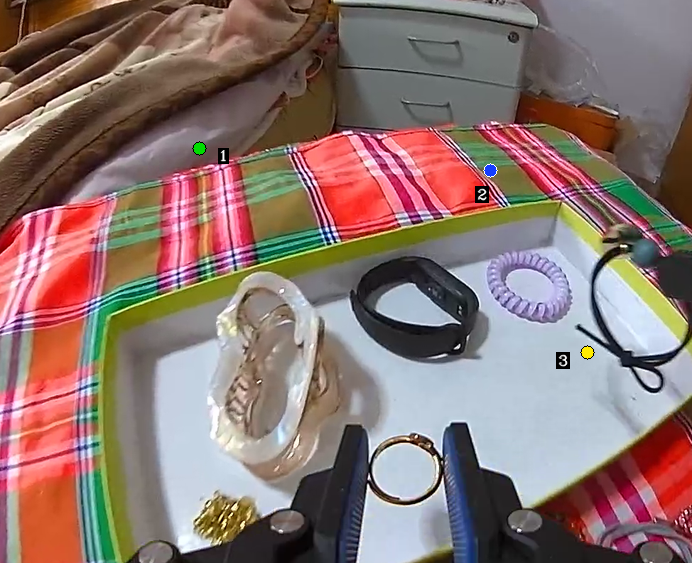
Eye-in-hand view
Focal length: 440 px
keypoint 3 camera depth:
21.0 cm
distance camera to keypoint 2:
34.6 cm
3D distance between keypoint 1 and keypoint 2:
37.9 cm
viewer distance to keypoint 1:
53.9 cm
